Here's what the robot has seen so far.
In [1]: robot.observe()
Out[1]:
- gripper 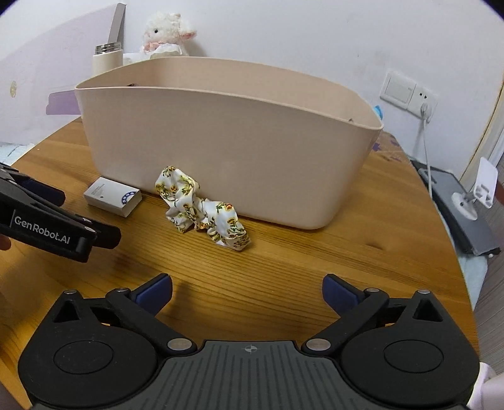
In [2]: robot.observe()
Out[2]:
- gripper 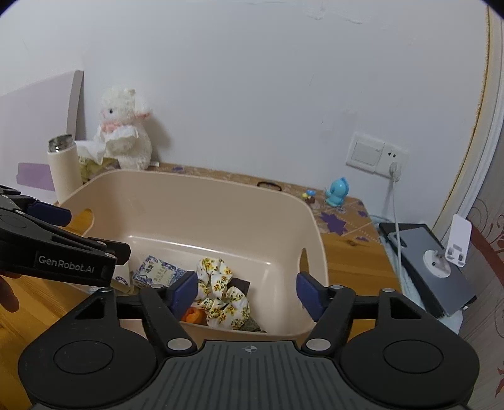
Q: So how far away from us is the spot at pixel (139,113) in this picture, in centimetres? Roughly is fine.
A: Approximately 45 cm
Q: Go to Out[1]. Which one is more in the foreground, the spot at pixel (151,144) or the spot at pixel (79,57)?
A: The spot at pixel (151,144)
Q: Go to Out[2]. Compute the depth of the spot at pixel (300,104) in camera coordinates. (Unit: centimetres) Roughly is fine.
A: Approximately 49 cm
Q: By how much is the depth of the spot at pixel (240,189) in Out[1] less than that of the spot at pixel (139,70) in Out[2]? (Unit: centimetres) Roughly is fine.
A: 28 cm
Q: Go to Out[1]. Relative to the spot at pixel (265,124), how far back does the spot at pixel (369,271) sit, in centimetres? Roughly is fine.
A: Approximately 6 cm
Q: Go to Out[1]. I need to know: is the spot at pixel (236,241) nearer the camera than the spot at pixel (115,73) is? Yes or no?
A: Yes
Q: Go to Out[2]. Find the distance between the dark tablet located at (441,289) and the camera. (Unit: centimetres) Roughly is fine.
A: Approximately 40 cm
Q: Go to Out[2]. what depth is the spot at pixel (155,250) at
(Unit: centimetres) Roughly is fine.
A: Approximately 34 cm
